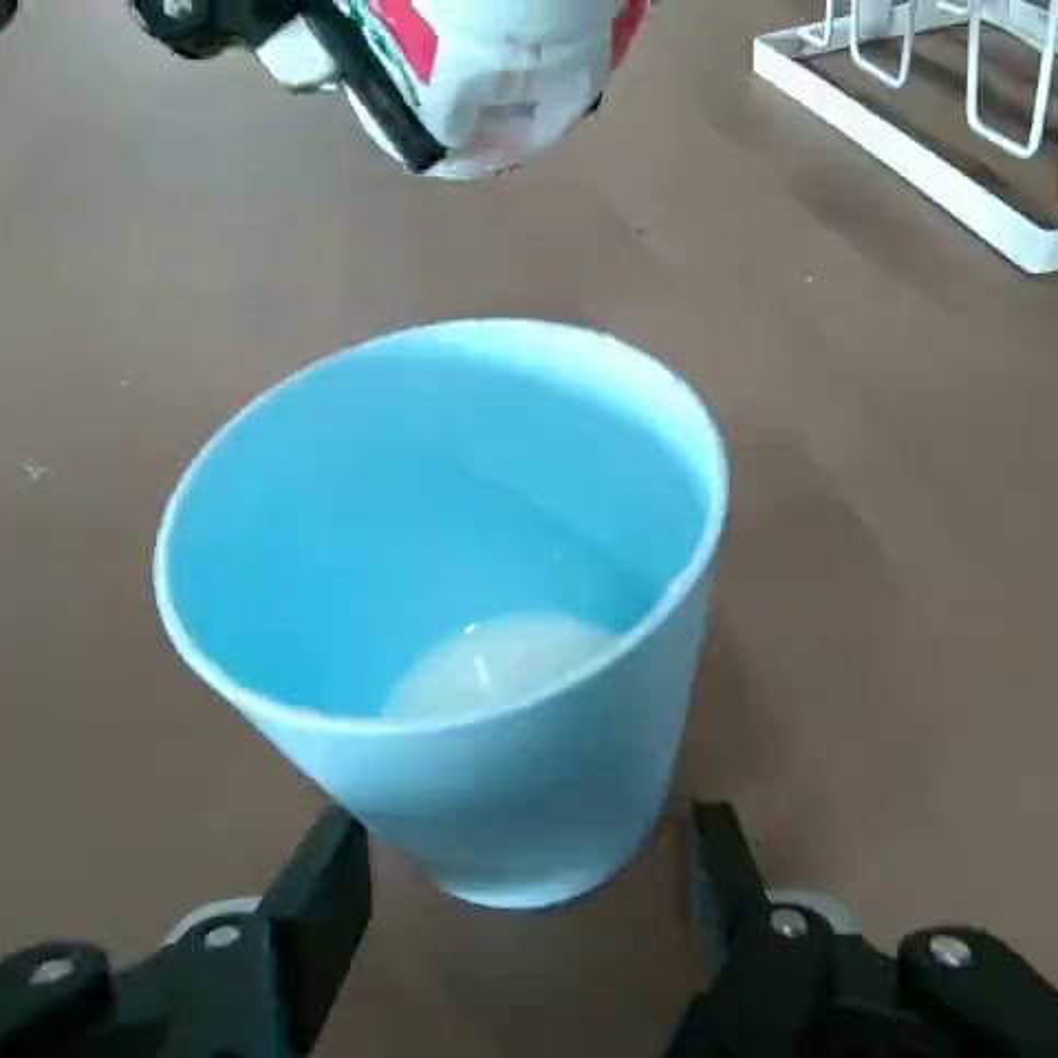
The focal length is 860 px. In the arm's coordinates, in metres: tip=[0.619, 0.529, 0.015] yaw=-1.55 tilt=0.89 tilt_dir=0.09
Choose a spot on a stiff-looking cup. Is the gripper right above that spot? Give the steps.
Stiff-looking cup: pixel (514, 774)
Where the gripper would land: (544, 857)
Gap right in the picture ≈ 0.007 m, after correcting for the viewing angle (in raw pixels, the point is left of the landing spot)
Gap up in the picture ≈ -0.020 m, after correcting for the viewing angle (in raw pixels, the point is above the landing spot)
Picture right, in the arm's axes = (cos(yaw), sin(yaw)) = (cos(-1.55), sin(-1.55)) = (0.021, -1.000)
Picture up, in the arm's axes = (-sin(yaw), cos(yaw)) = (1.000, 0.021)
Move = gap right * picture right + gap up * picture up = 0.007 * (0.021, -1.000) + (-0.020) * (1.000, 0.021) = (-0.020, -0.007) m
Goal = tip + move = (0.619, 0.529) + (-0.020, -0.007) = (0.599, 0.522) m
Distance to move = sqrt((-0.020)^2 + (-0.007)^2) = 0.021 m
Lined up (within 0.02 m)? 0.021 >= 0.02, so no
